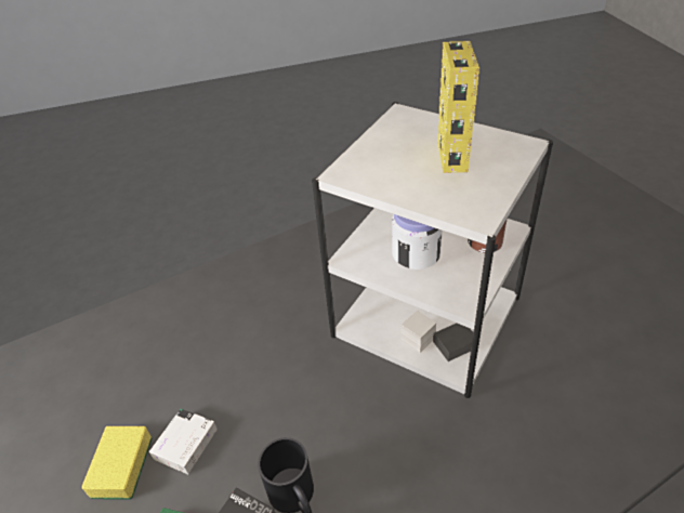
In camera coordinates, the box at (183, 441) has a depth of 95.5 cm.
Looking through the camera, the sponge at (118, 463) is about 92.3 cm away.
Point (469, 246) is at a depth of 100.0 cm.
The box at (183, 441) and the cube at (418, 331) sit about 44.0 cm from each other.
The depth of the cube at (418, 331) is 104.0 cm.
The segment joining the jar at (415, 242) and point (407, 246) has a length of 1.6 cm.
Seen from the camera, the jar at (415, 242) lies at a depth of 91.8 cm.
